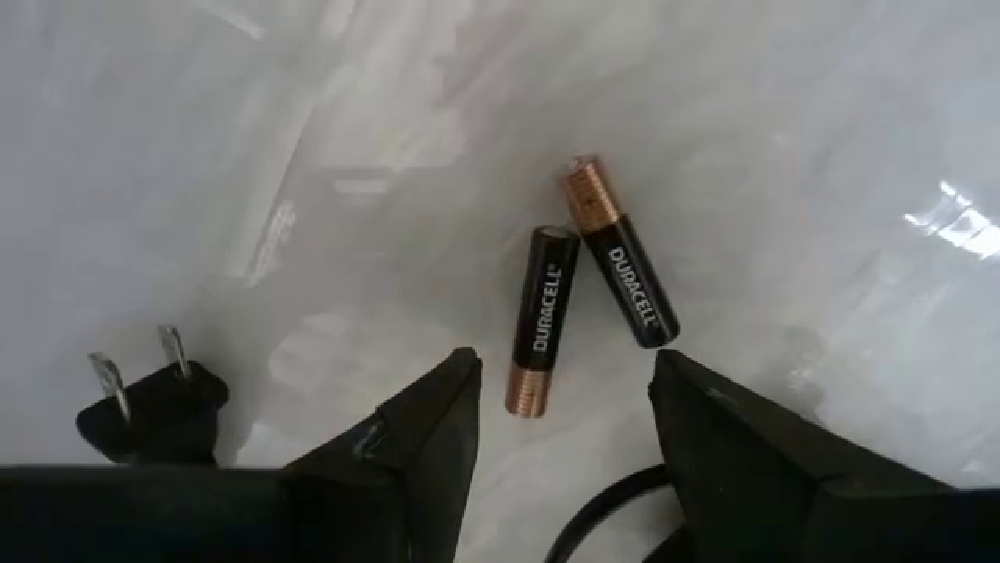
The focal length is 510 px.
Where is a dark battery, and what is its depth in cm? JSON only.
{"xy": [553, 251], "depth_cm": 11.2}
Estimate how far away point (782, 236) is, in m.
0.12
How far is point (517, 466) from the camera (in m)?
0.14
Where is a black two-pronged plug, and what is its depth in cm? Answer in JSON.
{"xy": [150, 427], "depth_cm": 12.2}
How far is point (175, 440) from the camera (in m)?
0.13
